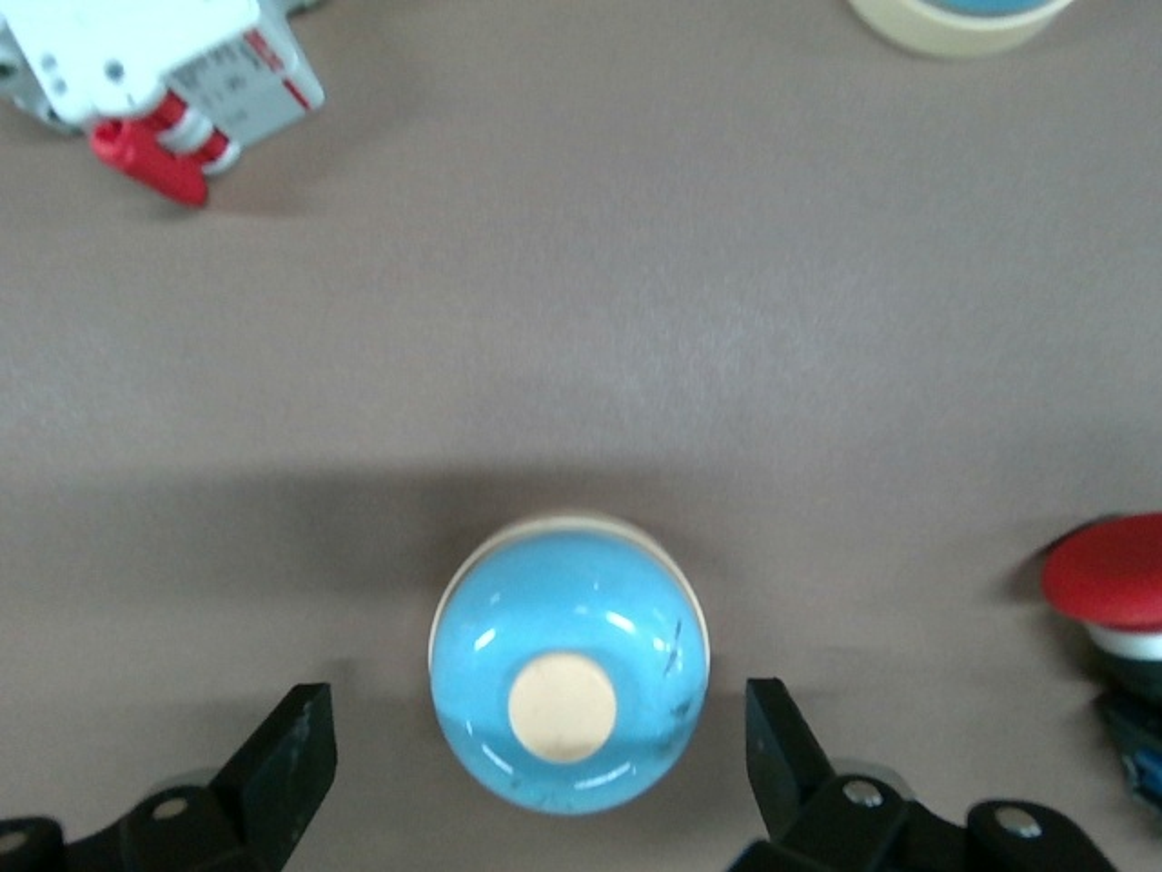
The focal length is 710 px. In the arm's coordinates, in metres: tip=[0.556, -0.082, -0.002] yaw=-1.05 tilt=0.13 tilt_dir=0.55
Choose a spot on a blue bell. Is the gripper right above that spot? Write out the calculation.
Blue bell: pixel (565, 665)
Going straight down, the gripper lands at: (538, 694)
Gap right in the picture: about 0.007 m
Gap up in the picture: about 0.017 m
Picture right, in the arm's axes = (cos(yaw), sin(yaw)) = (cos(-1.05), sin(-1.05)) = (0.498, -0.867)
Picture up, in the arm's axes = (-sin(yaw), cos(yaw)) = (0.867, 0.498)
Move = gap right * picture right + gap up * picture up = 0.007 * (0.498, -0.867) + 0.017 * (0.867, 0.498) = (0.018, 0.002) m
Goal = tip + move = (0.556, -0.082) + (0.018, 0.002) = (0.574, -0.080) m
Length of the move = sqrt(0.018^2 + 0.002^2) = 0.018 m
Lined up (within 0.02 m)? 0.018 < 0.02, so yes
